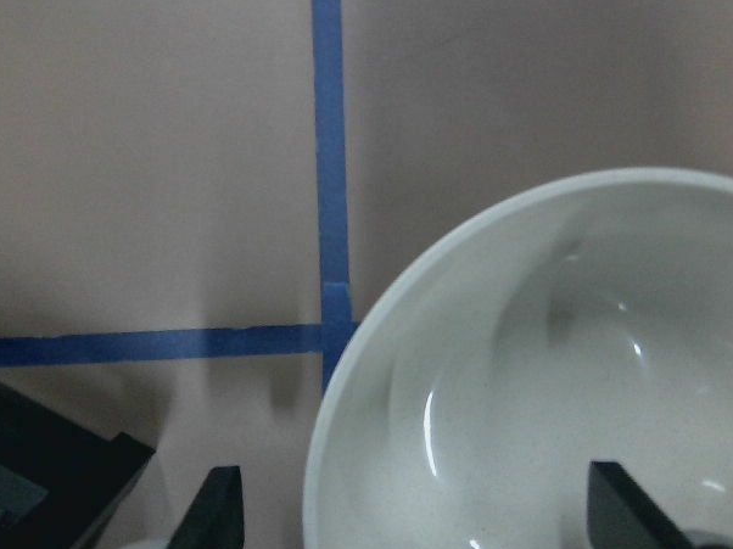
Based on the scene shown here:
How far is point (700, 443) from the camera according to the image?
0.629 feet

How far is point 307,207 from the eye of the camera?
0.627ft

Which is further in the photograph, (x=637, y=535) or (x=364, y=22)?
(x=364, y=22)

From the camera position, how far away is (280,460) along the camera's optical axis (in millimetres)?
198

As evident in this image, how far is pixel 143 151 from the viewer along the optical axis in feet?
0.62

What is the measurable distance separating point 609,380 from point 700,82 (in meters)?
0.11

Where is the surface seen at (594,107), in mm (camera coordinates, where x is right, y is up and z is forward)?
(78, 57, 193)

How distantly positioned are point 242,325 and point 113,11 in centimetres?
11.2

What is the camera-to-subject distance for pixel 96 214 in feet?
0.62

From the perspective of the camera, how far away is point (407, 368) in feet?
0.59

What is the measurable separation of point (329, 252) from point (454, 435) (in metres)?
0.07

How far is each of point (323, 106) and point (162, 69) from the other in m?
0.05

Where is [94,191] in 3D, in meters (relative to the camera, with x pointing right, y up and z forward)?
(-0.091, 0.028, 0.188)

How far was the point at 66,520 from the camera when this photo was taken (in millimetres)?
141

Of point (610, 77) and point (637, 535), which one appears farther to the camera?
point (610, 77)

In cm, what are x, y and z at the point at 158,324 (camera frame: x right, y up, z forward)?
(-7.0, -1.7, 19.2)

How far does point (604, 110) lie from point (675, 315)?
0.07 m

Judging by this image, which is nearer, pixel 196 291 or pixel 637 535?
pixel 637 535

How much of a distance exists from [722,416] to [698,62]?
121 mm

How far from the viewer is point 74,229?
189 millimetres

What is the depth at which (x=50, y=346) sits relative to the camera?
0.19 m
